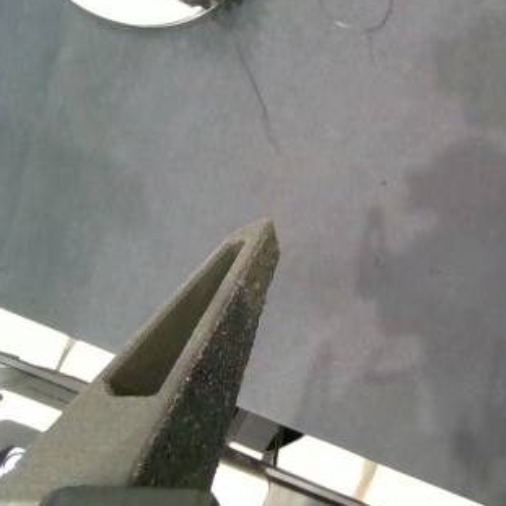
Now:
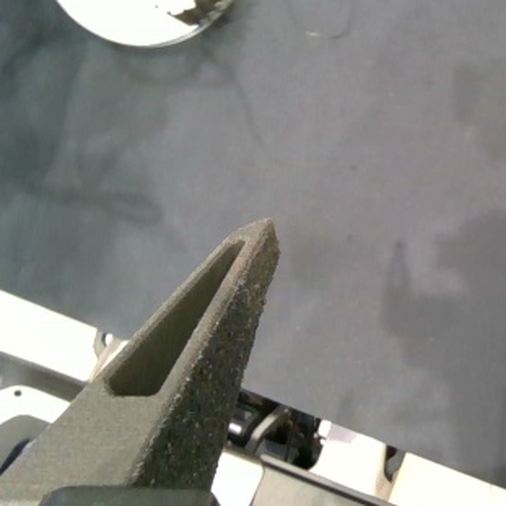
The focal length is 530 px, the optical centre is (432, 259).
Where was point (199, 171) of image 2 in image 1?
[205, 176]
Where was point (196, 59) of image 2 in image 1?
[202, 46]
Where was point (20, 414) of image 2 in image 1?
[2, 419]
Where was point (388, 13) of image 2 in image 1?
[432, 5]
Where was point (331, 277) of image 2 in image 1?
[353, 302]
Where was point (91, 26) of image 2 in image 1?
[78, 0]
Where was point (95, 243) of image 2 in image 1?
[84, 250]
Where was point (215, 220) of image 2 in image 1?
[223, 232]
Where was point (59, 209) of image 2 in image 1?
[42, 209]
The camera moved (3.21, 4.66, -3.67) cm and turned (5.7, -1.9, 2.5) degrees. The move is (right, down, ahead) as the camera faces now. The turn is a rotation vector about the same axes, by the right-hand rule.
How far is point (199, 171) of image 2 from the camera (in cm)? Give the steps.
Match in image 1: (205, 176)
Lens distortion: small
Corrected for the turn = (205, 176) rotated by (-5.7, 1.9, -2.5) degrees = (225, 239)
Shift in y = 239 − 171 = 68 px
Pixels from centre = 239 − 259 = -20 px
Depth = (focal length × move down − pixels from centre × move ahead) / shift = (530 × 4.66 − (-20) × (-3.67)) / 68 = (2469.8 − 73.4) / 68 = 2396.4 / 68 = 35.2 cm
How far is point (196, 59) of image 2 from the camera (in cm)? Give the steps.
Match in image 1: (202, 46)
Lens distortion: small
Corrected for the turn = (202, 46) rotated by (-5.7, 1.9, -2.5) degrees = (222, 117)
Shift in y = 117 − 59 = 58 px
Pixels from centre = 117 − 259 = -142 px
Depth = (focal length × move down − pixels from centre × move ahead) / shift = (530 × 4.66 − (-142) × (-3.67)) / 58 = (2469.8 − 521.14) / 58 = 1948.66 / 58 = 33.6 cm
